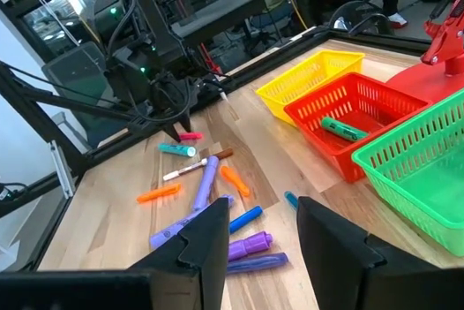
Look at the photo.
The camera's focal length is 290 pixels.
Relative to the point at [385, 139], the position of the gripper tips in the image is lower.
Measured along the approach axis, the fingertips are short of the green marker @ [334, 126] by 28 cm.
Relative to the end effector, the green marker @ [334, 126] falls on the right.
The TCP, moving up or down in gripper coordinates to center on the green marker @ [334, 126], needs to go 4 cm down.
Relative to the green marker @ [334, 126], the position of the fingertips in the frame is lower.
